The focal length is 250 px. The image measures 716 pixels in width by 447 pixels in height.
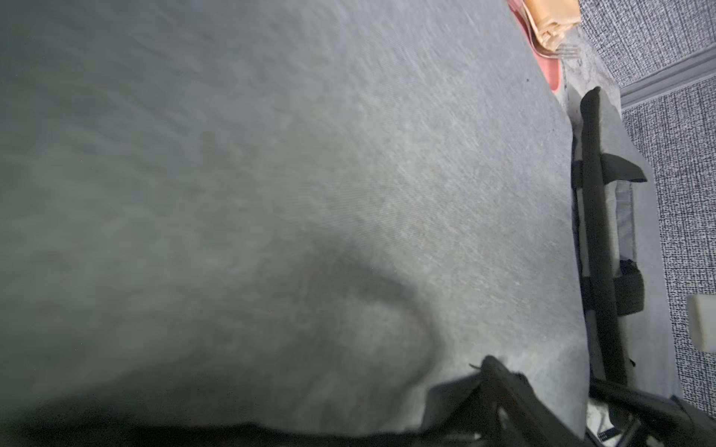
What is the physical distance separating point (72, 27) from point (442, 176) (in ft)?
0.393

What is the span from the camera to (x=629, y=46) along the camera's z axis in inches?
19.55

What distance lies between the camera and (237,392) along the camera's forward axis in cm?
7.4

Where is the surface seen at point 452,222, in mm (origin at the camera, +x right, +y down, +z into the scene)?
(41, -1, 113)

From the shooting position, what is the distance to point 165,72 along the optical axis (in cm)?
6.8

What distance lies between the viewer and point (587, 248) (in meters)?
0.290

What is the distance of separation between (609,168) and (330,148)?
1.191 ft

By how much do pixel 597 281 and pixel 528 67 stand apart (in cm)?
23.0

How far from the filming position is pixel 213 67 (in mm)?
75

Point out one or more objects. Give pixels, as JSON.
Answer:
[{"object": "rounded bulge", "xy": [368, 329]}]

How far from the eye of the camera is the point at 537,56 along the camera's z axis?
311mm

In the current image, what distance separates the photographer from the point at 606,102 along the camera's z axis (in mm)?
331

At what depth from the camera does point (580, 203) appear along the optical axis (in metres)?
0.302

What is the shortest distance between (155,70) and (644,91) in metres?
0.882

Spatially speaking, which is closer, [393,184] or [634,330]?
[393,184]

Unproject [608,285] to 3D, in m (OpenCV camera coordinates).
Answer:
(0.262, 0.060, 0.265)

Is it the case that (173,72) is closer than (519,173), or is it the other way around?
(173,72)

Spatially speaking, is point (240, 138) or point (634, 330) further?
point (634, 330)
